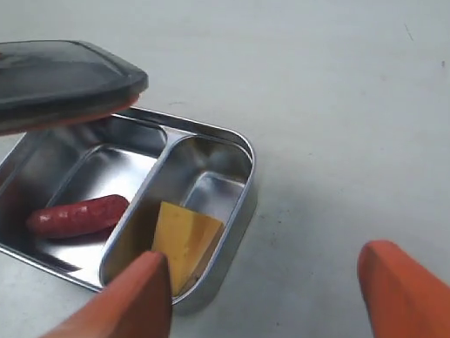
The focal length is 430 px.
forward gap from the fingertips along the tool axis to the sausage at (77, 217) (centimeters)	23
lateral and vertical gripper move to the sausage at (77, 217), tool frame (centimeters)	16 left, 10 down
